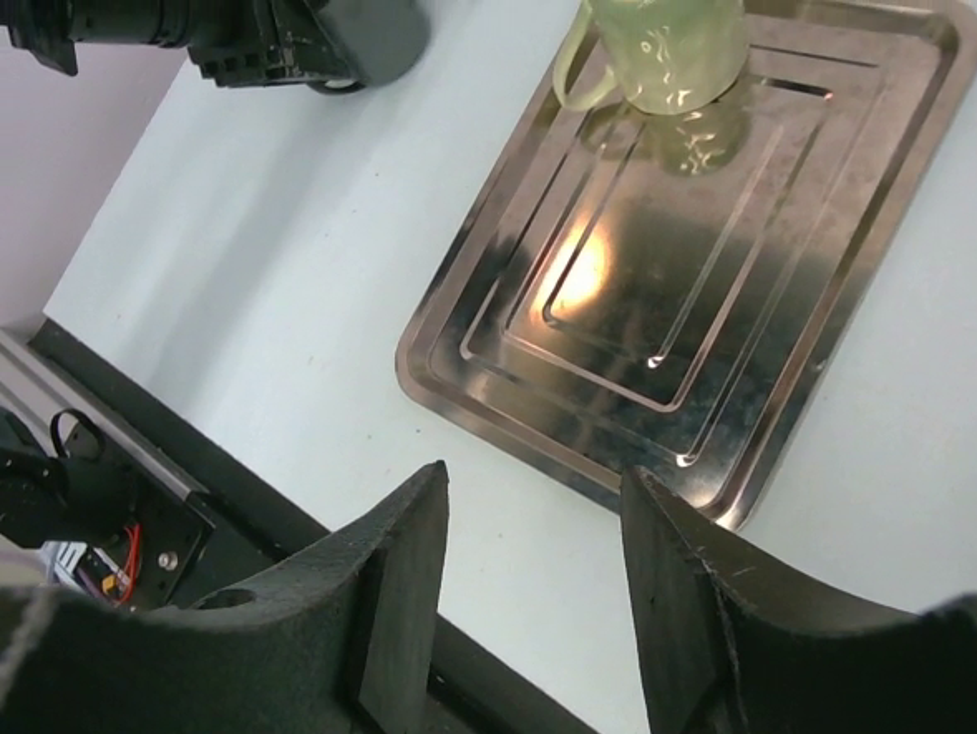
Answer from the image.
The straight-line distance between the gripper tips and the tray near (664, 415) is 0.239 m.
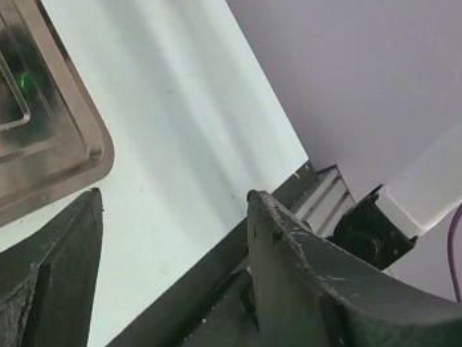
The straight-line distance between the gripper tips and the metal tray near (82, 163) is 0.286 m.
